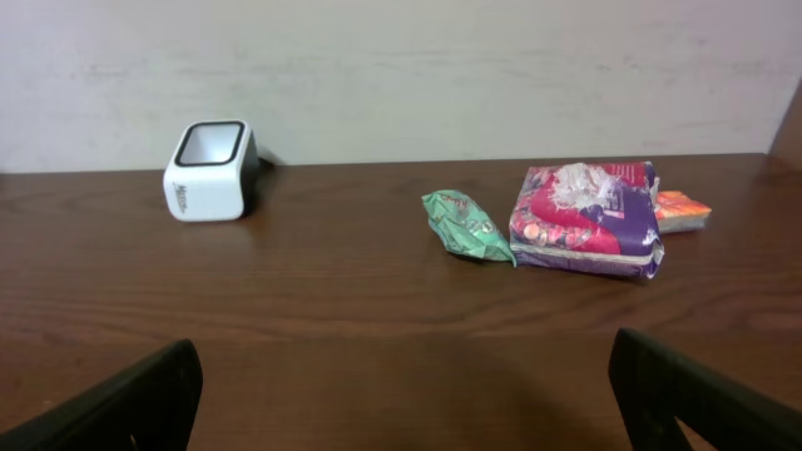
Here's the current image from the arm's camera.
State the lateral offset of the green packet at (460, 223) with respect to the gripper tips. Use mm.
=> Right: 60 millimeters.
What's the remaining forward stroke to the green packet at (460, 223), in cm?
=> About 29 centimeters.
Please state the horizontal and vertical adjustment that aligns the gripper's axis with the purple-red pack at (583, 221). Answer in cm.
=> Right: 16 centimeters / down: 8 centimeters.
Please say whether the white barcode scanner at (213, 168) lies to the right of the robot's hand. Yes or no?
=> No.
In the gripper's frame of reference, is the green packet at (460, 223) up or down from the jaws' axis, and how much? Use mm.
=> Down: 94 millimeters.
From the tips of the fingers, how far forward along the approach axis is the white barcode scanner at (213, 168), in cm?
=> About 36 centimeters.
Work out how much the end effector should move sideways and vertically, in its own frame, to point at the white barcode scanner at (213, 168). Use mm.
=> Left: 208 millimeters / down: 60 millimeters.
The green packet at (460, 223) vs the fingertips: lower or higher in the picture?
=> Higher.
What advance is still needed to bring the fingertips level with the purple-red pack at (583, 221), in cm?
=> About 26 centimeters.
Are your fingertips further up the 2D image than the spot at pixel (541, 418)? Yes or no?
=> Yes.
